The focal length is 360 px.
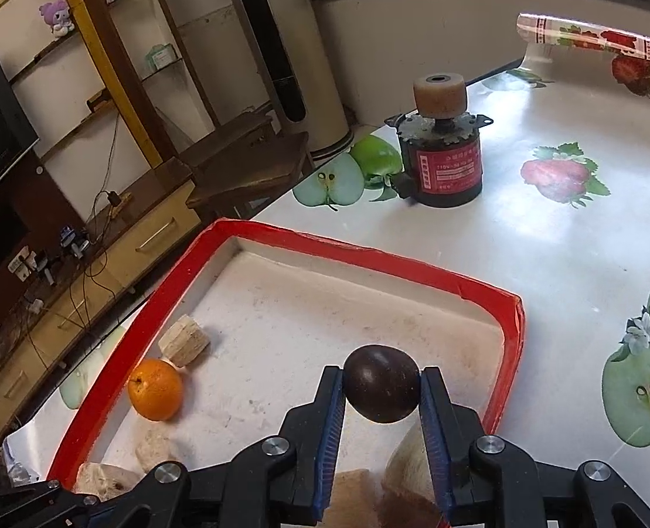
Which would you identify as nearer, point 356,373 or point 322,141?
point 356,373

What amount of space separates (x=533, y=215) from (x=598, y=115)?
197mm

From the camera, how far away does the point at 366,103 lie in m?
1.904

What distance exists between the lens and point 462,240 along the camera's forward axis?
0.222 m

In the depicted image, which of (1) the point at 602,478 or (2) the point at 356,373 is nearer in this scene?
(1) the point at 602,478

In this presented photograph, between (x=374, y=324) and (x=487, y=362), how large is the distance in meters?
0.063

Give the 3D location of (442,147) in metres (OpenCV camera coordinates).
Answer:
(0.073, -0.076, 0.214)

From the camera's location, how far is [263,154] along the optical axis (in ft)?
3.638

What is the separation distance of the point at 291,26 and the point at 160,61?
67.1 cm

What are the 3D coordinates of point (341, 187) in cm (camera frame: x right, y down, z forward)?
(1.2, -6.0, 28.3)

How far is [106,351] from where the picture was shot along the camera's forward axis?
0.236 meters

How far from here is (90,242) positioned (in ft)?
4.907

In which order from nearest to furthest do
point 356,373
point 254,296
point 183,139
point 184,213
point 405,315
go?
1. point 356,373
2. point 405,315
3. point 254,296
4. point 184,213
5. point 183,139

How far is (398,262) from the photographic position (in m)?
0.181

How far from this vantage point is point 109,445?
18.8cm

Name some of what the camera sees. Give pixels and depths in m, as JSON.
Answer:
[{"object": "dark plum", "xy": [381, 383], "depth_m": 0.107}]

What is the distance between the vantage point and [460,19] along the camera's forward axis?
109.9 cm

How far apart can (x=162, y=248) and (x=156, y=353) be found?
154.8 centimetres
